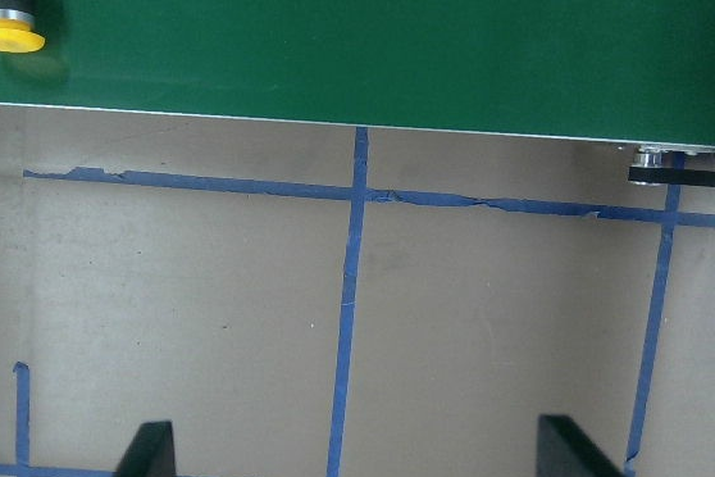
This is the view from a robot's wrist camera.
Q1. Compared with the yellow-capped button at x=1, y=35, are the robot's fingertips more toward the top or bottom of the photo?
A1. bottom

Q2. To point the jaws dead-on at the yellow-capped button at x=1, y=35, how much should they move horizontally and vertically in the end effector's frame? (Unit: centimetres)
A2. left 18.7, up 14.0

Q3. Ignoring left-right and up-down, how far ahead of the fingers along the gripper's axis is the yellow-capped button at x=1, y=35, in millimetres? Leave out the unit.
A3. 196

